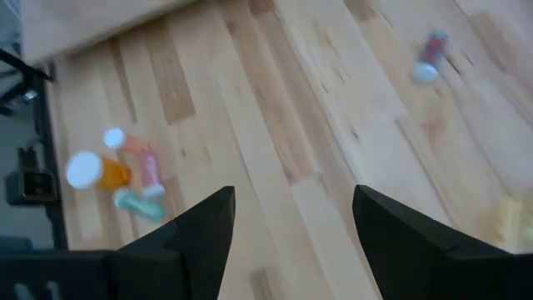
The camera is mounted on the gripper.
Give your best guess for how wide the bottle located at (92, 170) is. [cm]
4.0 centimeters
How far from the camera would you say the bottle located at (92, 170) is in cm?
31.8 centimeters
